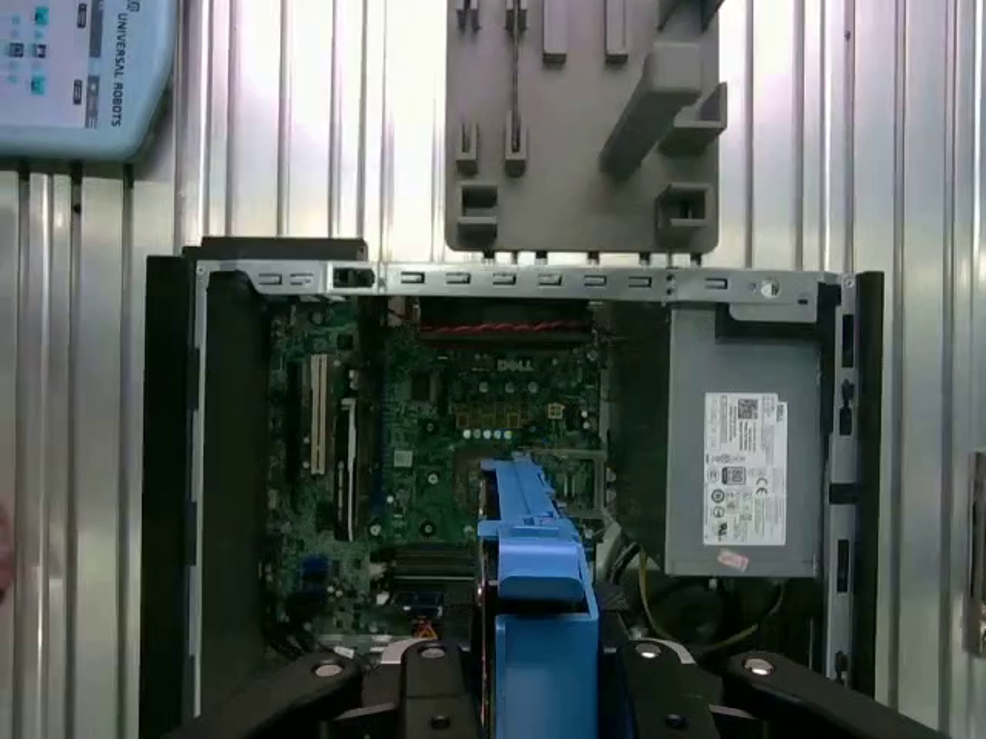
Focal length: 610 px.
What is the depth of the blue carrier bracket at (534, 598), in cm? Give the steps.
True span ≈ 2.1 cm
Edge pixels: (500, 601), (593, 593)
Span in the image = √((593 - 500)² + (601 - 593)²) = 93 px
Distance = focal length × true span / span in the image = 610 × 2.1 / 93 = 13.8 cm
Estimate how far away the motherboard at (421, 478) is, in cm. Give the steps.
True span ≈ 24.5 cm
Edge pixels: (269, 473), (605, 485)
Span in the image = √((605 - 269)² + (485 - 473)²) = 336 px
Distance = focal length × true span / span in the image = 610 × 24.5 / 336 = 44.5 cm
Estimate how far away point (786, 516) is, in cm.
31.2
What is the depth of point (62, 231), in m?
0.468
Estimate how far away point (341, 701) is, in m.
0.105
